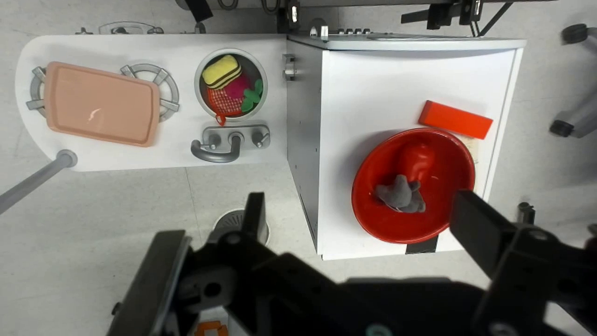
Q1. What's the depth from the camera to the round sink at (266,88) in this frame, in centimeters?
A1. I'd say 79.8 centimeters.

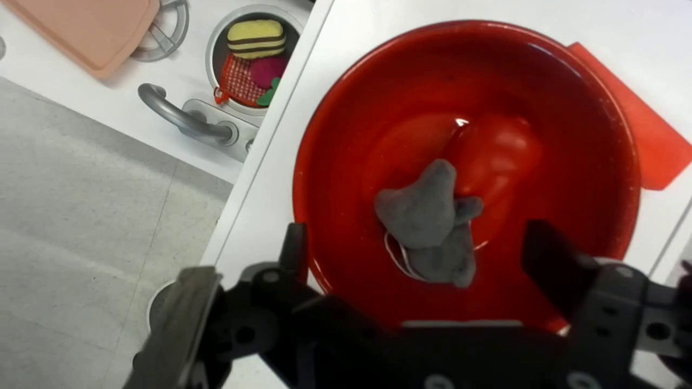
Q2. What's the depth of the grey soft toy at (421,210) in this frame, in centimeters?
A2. I'd say 20.8 centimeters.

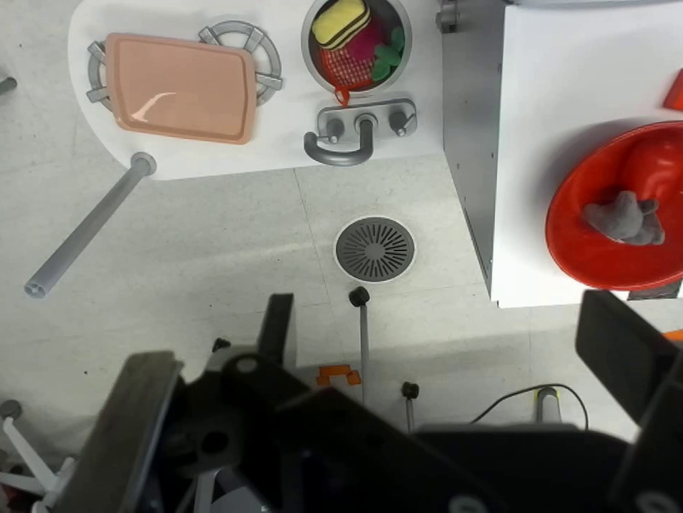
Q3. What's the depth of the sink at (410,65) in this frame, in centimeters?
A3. I'd say 80.0 centimeters.

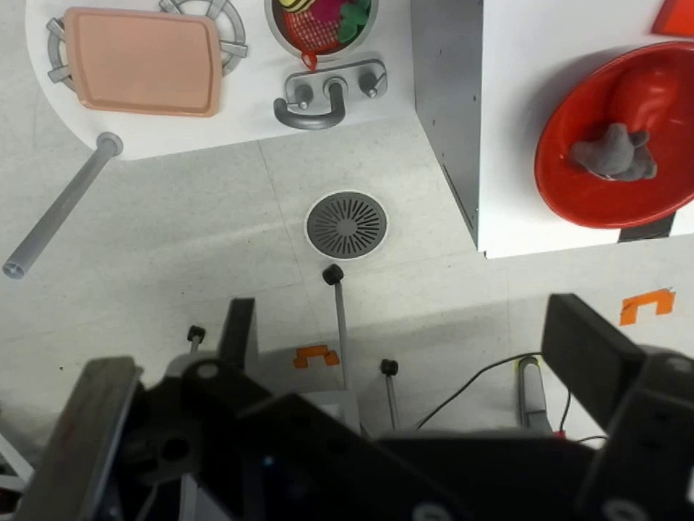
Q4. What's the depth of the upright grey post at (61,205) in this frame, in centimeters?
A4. I'd say 70.5 centimeters.

